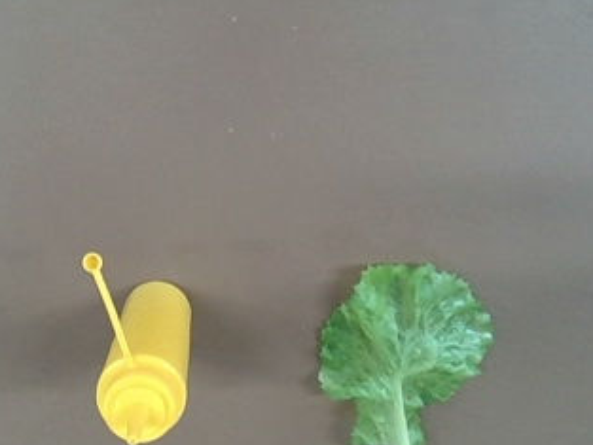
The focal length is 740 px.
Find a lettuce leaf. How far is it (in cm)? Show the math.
Pixel: (406, 345)
Endpoints: (350, 437), (446, 271)
Size in pixels = sqrt((446 - 350)^2 + (437 - 271)^2) = 192 px
Real size: about 13.4 cm
Depth = focal length * real size / size in pixels = 740 * 13.4 / 192 = 51.6 cm
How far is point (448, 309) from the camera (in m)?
0.508
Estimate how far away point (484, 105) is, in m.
0.494
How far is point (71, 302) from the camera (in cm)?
52.1
